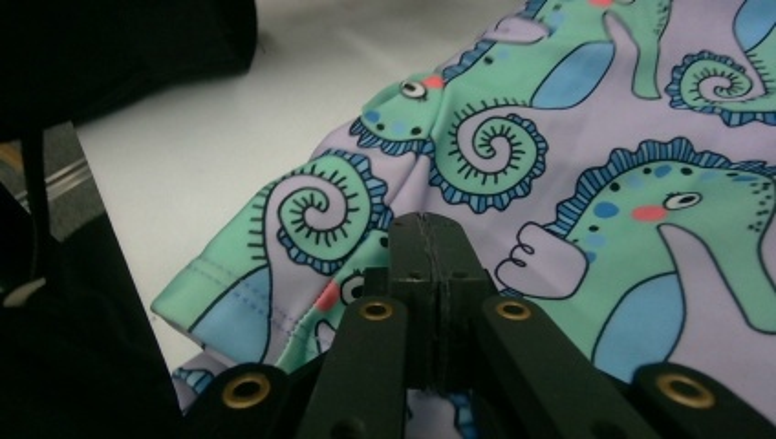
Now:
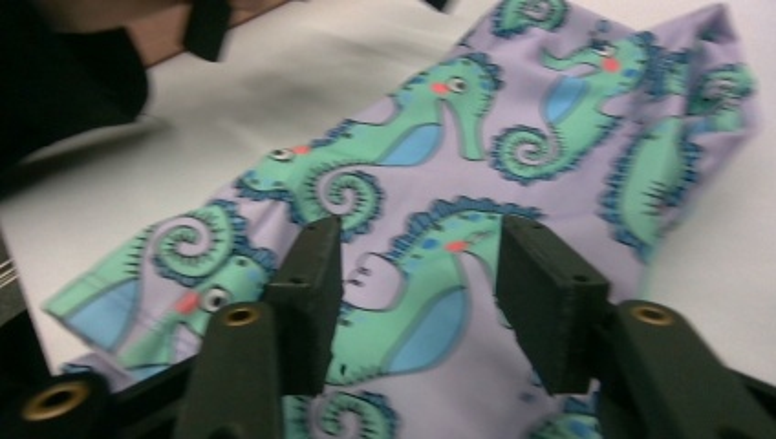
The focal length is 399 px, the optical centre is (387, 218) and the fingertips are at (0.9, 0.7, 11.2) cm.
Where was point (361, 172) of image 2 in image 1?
[514, 116]
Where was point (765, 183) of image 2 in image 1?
out of view
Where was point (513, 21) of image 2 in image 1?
out of view
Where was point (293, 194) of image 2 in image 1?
[433, 146]
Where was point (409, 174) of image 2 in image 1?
[571, 117]
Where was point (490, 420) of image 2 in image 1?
out of view
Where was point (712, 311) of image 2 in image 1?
out of view
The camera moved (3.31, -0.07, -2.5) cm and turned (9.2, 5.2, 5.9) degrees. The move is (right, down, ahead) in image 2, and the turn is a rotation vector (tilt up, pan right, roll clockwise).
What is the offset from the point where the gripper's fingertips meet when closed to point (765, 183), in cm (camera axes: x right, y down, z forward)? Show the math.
In image 1: out of view, so can't triangulate
Depth ~ 15.9 cm
Right of the camera = (x - centre x) * depth / focal length = (765 - 387) * 15.9 / 399 = 15.1 cm
Down from the camera = (y - centre y) * depth / focal length = (183 - 218) * 15.9 / 399 = -1.4 cm
From the fingertips = (right, down, depth) - fingertips = (15.1, -1.4, 15.9) - (0.9, 0.7, 11.2) = (14.2, -2.1, 4.7) cm
If I closed now, would that point be between the fingertips? no
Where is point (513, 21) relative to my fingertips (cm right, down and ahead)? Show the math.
In image 1: out of view, so can't triangulate
Depth ~ 22.0 cm
Right of the camera = (x - centre x) * depth / focal length = (513 - 387) * 22.0 / 399 = 6.9 cm
Down from the camera = (y - centre y) * depth / focal length = (21 - 218) * 22.0 / 399 = -10.9 cm
From the fingertips = (right, down, depth) - fingertips = (6.9, -10.9, 22.0) - (0.9, 0.7, 11.2) = (6.0, -11.6, 10.8) cm
If I closed now, would that point be between the fingertips? no
